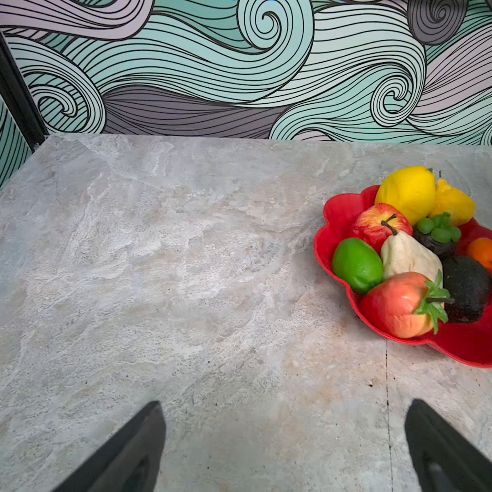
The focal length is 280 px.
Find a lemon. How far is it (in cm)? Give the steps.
Pixel: (406, 190)
Opposite edges: (386, 178), (433, 204)
Apparent size = sqrt((433 - 386)**2 + (204 - 178)**2) = 54 px
Real size ~ 6.5 cm
Distance from the camera = focal length * real size / apparent size = 280 * 6.5 / 54 = 33.7 cm
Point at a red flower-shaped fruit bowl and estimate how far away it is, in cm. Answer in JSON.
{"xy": [467, 340], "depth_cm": 27.3}
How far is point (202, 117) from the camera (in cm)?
57.0
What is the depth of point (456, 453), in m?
0.069
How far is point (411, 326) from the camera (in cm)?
22.8
